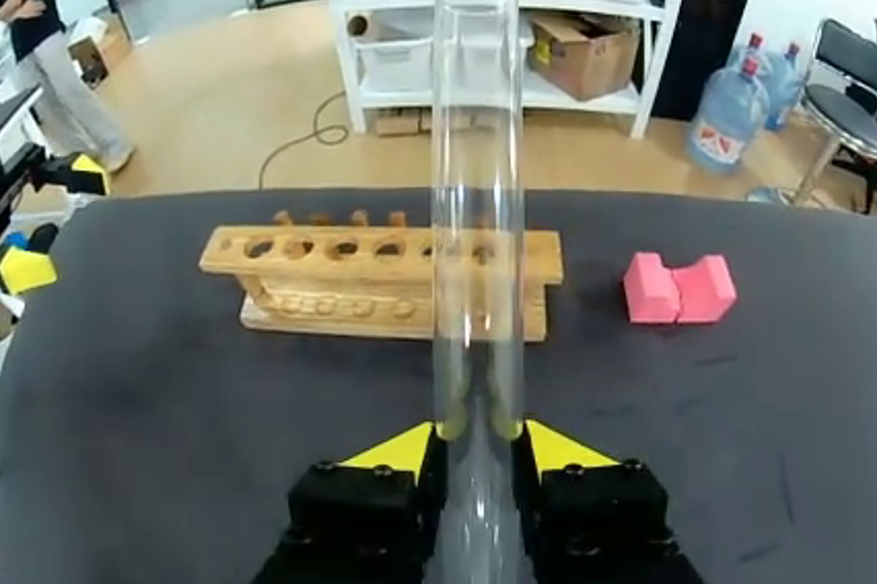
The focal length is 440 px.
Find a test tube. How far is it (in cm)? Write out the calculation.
Pixel: (474, 52)
Opposite edges: (435, 324), (521, 324)
Apparent span = 521 − 435 = 86 px
Actual span ≈ 1.9 cm
Depth = focal length × actual span / apparent span = 440 × 1.9 / 86 = 9.7 cm
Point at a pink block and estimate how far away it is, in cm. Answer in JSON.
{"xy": [649, 284], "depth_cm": 30.9}
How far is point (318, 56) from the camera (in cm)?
205.3
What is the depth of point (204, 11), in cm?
265.6
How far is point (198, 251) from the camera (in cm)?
35.4
